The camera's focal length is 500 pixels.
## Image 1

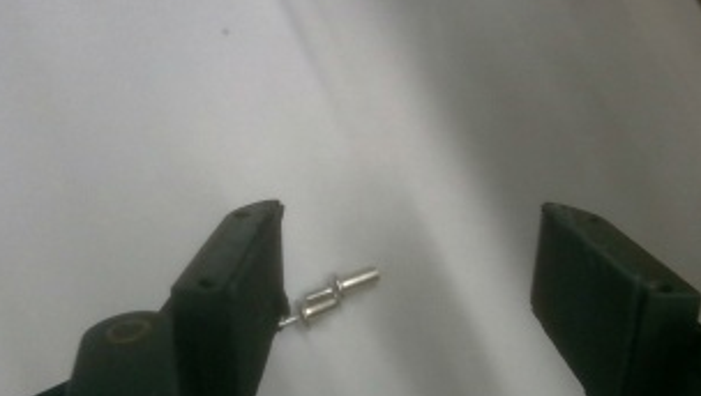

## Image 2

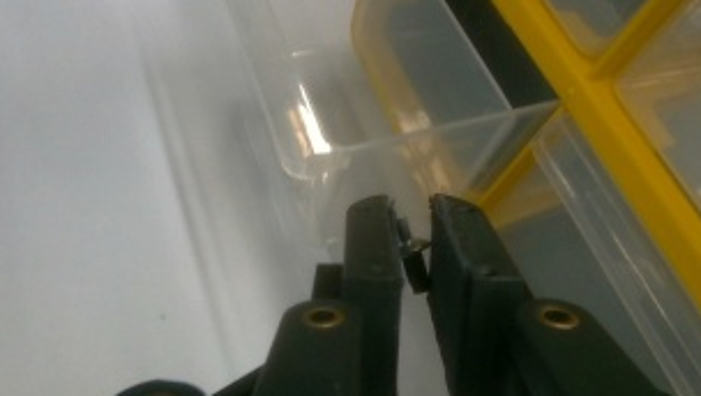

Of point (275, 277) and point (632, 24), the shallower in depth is point (632, 24).
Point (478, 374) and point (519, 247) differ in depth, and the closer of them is point (478, 374).
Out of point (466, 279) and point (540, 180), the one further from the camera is point (540, 180).
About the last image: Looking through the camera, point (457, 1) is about 8 in away.
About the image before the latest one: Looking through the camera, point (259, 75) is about 6 in away.
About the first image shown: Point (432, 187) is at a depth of 6 in.
